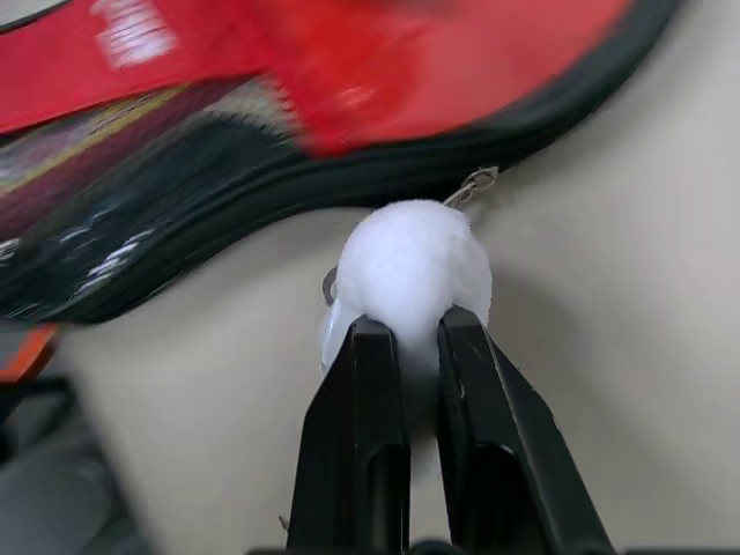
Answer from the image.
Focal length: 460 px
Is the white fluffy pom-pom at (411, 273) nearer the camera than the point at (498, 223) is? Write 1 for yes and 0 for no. 1
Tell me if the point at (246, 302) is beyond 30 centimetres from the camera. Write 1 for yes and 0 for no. 0
